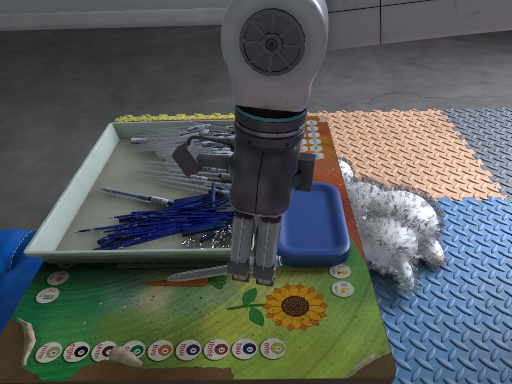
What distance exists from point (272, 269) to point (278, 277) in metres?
0.15

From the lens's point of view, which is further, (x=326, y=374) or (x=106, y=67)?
(x=106, y=67)

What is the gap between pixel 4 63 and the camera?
2.40 meters

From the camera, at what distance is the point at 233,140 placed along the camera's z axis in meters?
0.84

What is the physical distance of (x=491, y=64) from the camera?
6.997 ft

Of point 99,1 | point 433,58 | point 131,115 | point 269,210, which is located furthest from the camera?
point 99,1

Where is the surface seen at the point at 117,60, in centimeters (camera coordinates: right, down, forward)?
(-69.6, -66.1, 237.7)

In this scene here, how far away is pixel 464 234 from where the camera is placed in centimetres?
109.6

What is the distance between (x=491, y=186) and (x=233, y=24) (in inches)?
45.23

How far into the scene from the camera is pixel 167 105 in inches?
72.90

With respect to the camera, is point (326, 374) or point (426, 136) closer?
point (326, 374)

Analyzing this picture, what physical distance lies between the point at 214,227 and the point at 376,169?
2.781 feet

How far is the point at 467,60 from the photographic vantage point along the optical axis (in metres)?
2.19

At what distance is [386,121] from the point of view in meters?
1.64

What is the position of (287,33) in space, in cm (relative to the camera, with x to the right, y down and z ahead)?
(2.1, -10.8, 32.1)

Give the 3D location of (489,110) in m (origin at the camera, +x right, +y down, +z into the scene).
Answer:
(0.829, -0.289, 1.680)

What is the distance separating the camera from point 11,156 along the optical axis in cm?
153.0

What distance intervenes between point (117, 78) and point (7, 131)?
0.60m

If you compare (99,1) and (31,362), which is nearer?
(31,362)

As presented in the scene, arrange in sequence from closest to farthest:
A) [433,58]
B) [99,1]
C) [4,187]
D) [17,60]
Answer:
[4,187], [433,58], [17,60], [99,1]

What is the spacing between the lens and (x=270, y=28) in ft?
1.05

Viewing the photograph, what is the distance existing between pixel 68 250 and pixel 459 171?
3.631ft

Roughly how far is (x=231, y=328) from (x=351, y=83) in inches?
65.62
